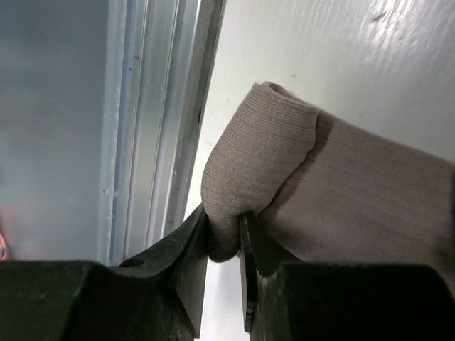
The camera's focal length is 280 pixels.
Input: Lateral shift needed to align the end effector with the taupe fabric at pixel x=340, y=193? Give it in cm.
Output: right: 5.1
